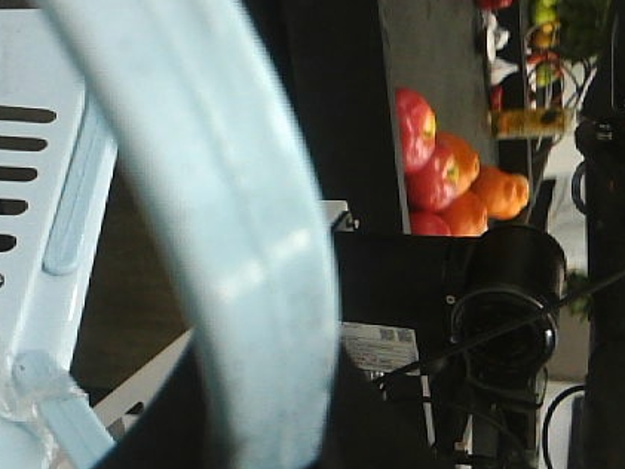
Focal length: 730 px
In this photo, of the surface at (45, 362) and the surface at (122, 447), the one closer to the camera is the surface at (122, 447).
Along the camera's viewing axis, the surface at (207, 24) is 68 mm out.
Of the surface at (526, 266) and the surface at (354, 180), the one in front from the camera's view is the surface at (526, 266).
